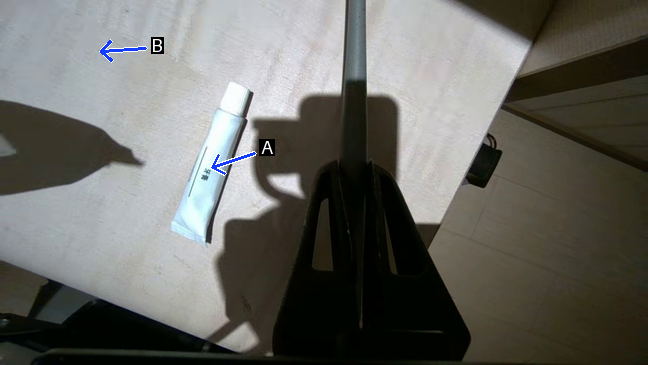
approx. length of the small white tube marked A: 0.07 metres
